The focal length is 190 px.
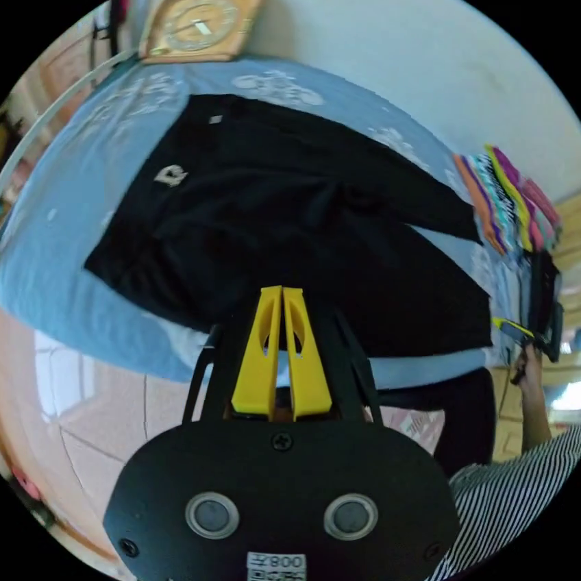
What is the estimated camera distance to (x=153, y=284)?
0.30 meters

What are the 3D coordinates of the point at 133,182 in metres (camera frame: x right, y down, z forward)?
(-0.371, -0.262, 0.321)

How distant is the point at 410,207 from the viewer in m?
0.56

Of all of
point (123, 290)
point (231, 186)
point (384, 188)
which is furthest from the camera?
point (384, 188)

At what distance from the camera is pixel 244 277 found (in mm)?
349

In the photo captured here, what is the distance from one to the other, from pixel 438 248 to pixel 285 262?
0.58 metres

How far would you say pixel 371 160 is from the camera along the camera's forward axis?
1.796ft

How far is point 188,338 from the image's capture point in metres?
0.31

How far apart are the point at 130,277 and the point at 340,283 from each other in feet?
1.40

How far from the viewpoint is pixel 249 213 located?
37.8 centimetres

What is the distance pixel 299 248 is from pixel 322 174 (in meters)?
0.24

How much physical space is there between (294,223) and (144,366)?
0.42 metres

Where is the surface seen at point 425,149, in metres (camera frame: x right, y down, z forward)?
(0.785, -0.819, 0.775)

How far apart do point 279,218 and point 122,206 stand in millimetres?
363

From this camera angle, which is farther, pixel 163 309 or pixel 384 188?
pixel 384 188

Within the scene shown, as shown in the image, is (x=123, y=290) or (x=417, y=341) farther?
(x=417, y=341)

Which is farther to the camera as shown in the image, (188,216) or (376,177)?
(376,177)

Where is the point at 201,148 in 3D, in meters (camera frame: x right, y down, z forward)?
(-0.224, -0.365, 0.380)

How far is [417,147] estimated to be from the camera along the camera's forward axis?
0.74 m

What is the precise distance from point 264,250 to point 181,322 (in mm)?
209

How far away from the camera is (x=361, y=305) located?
40.6 centimetres

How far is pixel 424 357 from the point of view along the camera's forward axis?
17.89 inches

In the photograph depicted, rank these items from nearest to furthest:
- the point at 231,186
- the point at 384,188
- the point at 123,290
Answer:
the point at 123,290
the point at 231,186
the point at 384,188
